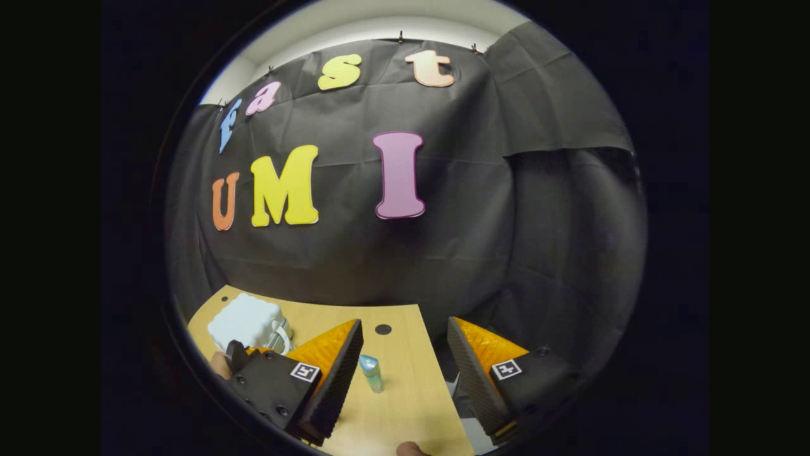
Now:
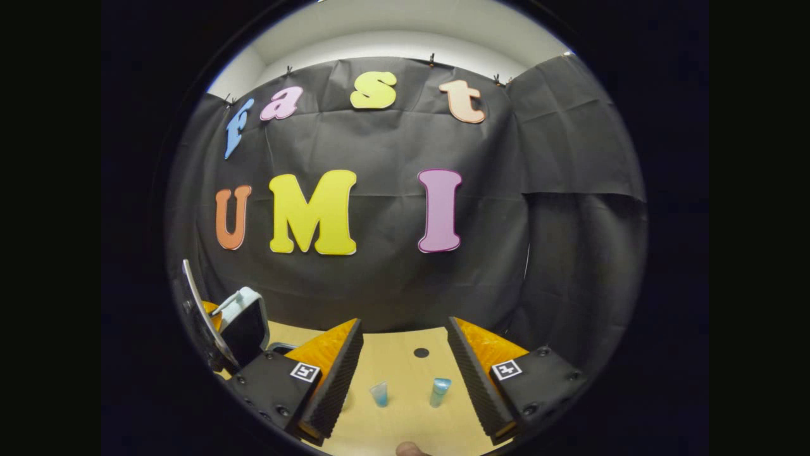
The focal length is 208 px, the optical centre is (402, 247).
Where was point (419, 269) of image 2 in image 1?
[380, 237]
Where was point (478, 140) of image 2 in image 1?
[444, 102]
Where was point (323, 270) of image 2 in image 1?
[293, 239]
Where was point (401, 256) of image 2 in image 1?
[358, 222]
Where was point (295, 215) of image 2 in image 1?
[270, 191]
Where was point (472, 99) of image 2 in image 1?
[440, 65]
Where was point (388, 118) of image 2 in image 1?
[352, 93]
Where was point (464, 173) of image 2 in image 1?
[425, 135]
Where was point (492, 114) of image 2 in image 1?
[464, 78]
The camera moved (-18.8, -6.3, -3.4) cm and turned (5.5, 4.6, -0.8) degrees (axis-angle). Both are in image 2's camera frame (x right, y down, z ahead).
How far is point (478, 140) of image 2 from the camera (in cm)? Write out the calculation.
In image 1: (444, 102)
Lens distortion: too large to triangulate
Estimated depth ~ 70.8 cm
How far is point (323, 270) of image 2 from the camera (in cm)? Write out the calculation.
In image 1: (293, 239)
Lens distortion: too large to triangulate
Estimated depth ~ 71.9 cm
